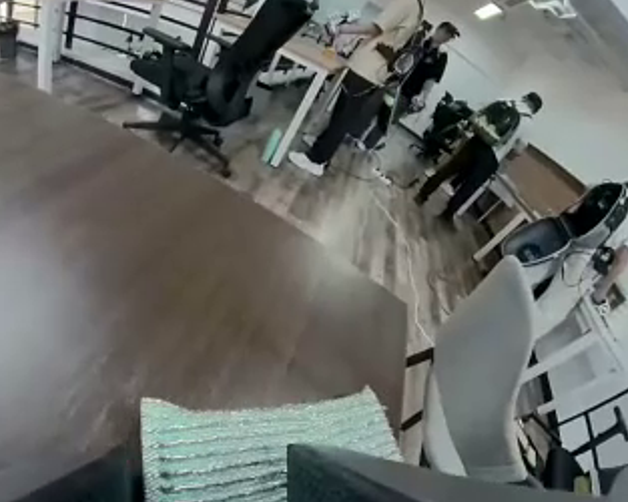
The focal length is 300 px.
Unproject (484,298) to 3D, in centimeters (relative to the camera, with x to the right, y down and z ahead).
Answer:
(36.2, 8.7, 63.6)

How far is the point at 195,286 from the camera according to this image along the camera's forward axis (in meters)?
0.16

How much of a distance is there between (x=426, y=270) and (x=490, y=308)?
76.54 inches

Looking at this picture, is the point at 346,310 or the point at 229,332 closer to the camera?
the point at 229,332

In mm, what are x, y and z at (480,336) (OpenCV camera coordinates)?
(342, 158, 598)

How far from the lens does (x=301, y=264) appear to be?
231mm

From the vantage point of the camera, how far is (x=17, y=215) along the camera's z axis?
0.12 m

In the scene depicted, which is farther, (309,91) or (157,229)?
(309,91)

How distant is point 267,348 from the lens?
0.532 feet

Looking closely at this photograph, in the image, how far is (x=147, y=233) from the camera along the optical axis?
169 mm

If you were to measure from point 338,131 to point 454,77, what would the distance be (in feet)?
11.70

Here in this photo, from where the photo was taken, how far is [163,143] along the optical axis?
5.266 ft

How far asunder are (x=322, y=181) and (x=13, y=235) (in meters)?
2.40

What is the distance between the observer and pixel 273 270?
210 mm

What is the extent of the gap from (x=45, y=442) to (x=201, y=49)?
2.20 meters

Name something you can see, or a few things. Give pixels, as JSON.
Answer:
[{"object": "green cloth", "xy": [253, 458]}]

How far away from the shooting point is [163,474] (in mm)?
84

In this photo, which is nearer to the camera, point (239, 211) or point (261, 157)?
point (239, 211)
